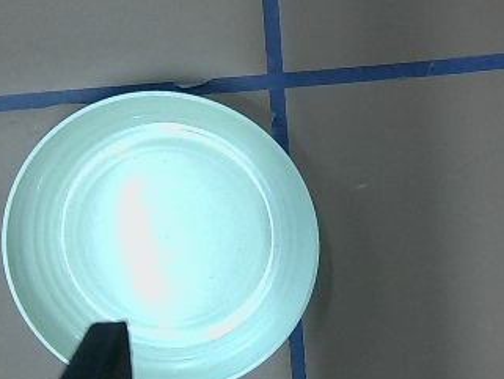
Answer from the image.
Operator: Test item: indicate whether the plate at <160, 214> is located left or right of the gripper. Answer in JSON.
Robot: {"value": "left"}
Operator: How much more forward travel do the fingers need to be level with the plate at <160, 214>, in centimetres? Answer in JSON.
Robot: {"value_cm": 31.1}
